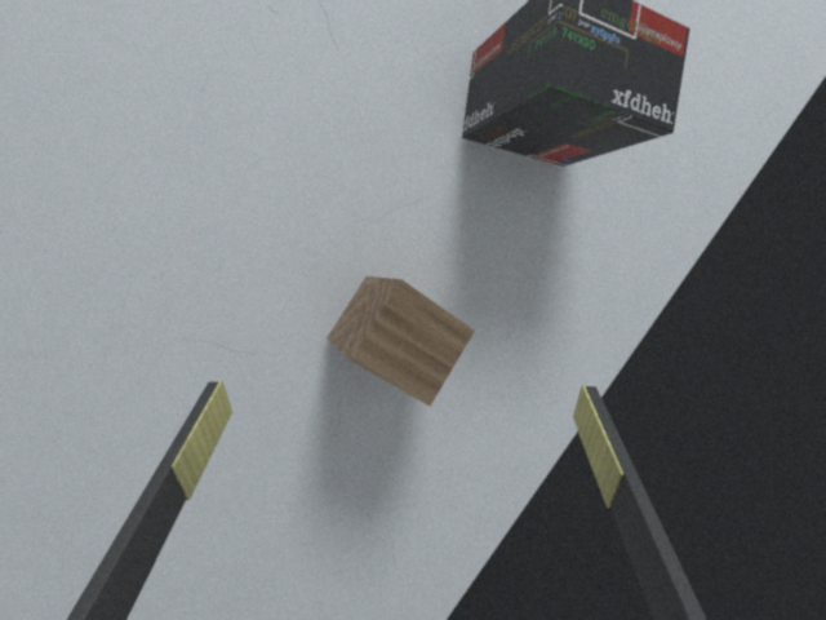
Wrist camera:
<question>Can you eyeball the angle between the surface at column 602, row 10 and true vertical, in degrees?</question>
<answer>Around 90 deg.</answer>
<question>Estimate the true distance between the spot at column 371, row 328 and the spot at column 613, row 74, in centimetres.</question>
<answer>Around 17.5 centimeters.</answer>
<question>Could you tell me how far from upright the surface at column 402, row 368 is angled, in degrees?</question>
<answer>Around 90 deg.</answer>
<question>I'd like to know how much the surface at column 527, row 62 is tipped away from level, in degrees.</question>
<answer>Around 90 deg.</answer>
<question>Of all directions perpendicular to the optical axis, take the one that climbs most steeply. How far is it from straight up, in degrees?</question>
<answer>Around 68 deg.</answer>
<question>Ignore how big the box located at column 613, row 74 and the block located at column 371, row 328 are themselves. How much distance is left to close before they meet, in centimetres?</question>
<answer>Around 11.1 centimeters.</answer>
